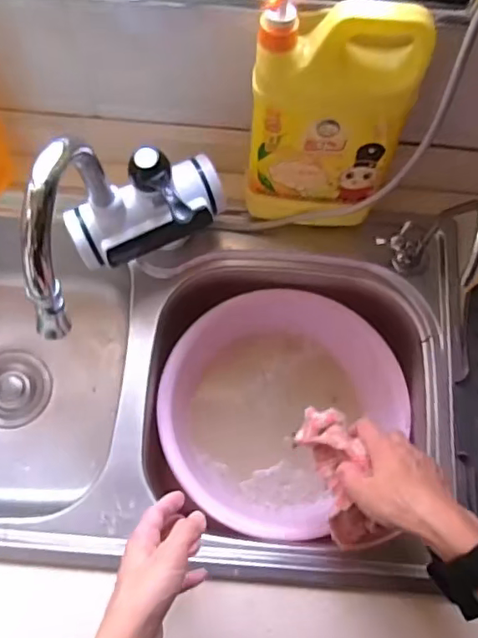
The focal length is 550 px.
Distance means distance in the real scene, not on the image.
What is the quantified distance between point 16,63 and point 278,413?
49.9cm

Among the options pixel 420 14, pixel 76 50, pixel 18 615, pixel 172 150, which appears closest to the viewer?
pixel 420 14

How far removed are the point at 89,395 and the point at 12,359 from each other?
0.397 feet

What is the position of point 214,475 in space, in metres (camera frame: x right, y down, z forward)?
(-0.031, 0.195, 0.679)

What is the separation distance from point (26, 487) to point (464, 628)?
1.840ft

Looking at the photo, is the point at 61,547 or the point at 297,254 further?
the point at 297,254

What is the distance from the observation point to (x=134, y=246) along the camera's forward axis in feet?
1.91

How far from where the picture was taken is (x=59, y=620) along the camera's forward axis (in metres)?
0.53

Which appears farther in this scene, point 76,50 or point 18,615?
point 76,50

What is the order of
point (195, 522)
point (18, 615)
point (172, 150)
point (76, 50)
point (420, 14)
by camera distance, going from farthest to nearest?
point (172, 150), point (76, 50), point (18, 615), point (420, 14), point (195, 522)

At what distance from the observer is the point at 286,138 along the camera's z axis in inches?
21.53

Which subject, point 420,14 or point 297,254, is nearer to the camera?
point 420,14

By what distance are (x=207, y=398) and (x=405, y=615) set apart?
360 mm

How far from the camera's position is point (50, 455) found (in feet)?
2.48

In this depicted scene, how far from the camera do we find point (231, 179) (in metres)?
0.70

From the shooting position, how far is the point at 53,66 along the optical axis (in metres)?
0.61

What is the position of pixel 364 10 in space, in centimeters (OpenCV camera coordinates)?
(10.1, -24.7, 46.9)

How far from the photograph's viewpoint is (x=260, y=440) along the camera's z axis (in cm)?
71.6

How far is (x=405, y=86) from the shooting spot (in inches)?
19.86

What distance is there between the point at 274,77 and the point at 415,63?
0.12 meters

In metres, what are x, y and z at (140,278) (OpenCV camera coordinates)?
(-0.117, -0.048, 0.660)

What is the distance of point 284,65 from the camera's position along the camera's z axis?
1.631 ft

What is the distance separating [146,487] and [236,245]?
30.7cm
